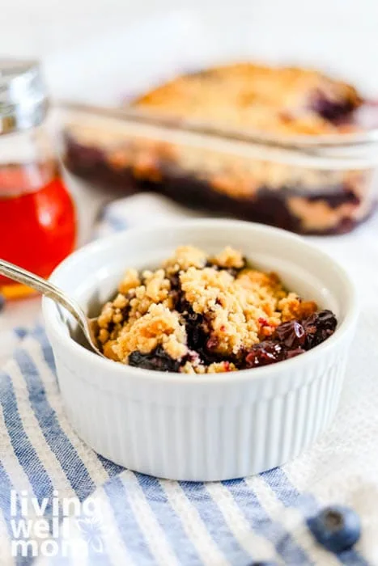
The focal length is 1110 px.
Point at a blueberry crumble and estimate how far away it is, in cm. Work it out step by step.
Position in the image: (237, 172)
Endpoints: (67, 138), (371, 170)
Size in pixels = sqrt((371 - 67)^2 + (170 - 138)^2) = 306 px
True size ≈ 13.8 cm
Depth = focal length * true size / size in pixels = 1110 * 13.8 / 306 = 50.1 cm
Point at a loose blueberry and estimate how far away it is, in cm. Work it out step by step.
Position in the image: (336, 528)
Endpoints: (307, 524), (360, 531)
Size in pixels = sqrt((360 - 307)^2 + (531 - 524)^2) = 53 px
True size ≈ 1.5 cm
Depth = focal length * true size / size in pixels = 1110 * 1.5 / 53 = 31.4 cm
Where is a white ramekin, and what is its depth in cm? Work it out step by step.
Position in the image: (201, 401)
Endpoints: (57, 374), (346, 355)
Size in pixels = sqrt((346 - 57)^2 + (374 - 355)^2) = 290 px
True size ≈ 8.7 cm
Depth = focal length * true size / size in pixels = 1110 * 8.7 / 290 = 33.3 cm
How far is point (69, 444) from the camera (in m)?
0.354
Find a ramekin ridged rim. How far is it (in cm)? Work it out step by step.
Position in the image: (219, 376)
Endpoints: (42, 308), (358, 310)
Size in pixels = sqrt((358 - 42)^2 + (310 - 308)^2) = 316 px
True size ≈ 9.5 cm
Depth = focal length * true size / size in pixels = 1110 * 9.5 / 316 = 33.4 cm
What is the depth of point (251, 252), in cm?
39.7
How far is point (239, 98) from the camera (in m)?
0.534
